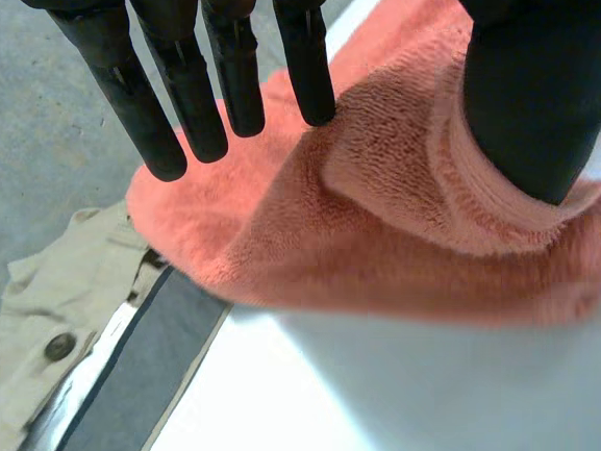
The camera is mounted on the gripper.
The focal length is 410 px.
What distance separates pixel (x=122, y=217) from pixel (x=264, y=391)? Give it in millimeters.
approx. 195 millimeters
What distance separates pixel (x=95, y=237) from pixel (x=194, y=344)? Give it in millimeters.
approx. 137 millimeters
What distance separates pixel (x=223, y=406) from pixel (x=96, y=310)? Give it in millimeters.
approx. 121 millimeters
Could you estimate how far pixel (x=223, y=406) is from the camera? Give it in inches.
approx. 7.3 inches
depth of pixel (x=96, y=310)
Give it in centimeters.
approx. 25.8 centimeters
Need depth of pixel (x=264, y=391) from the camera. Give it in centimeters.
approx. 17.6 centimeters
